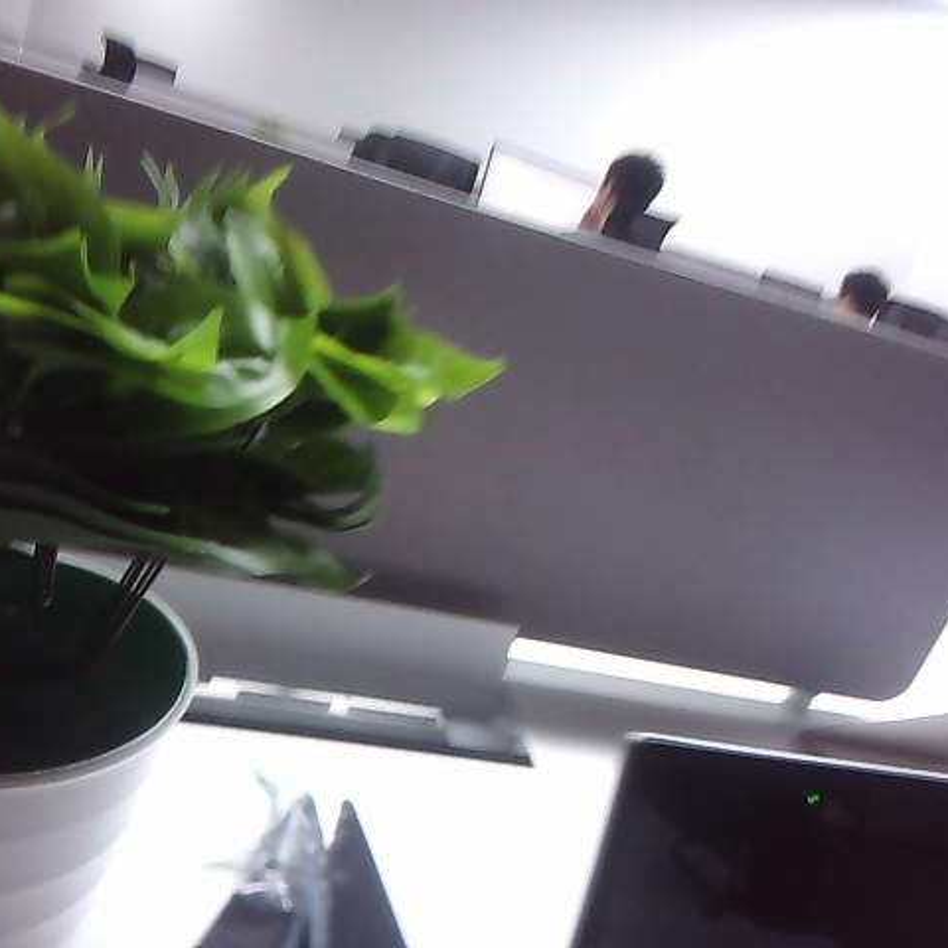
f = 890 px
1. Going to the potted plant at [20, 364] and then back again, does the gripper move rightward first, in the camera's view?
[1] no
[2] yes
[1]
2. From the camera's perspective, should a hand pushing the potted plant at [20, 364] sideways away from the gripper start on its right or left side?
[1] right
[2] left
[1]
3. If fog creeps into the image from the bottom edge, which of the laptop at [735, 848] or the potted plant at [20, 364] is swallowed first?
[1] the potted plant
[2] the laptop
[2]
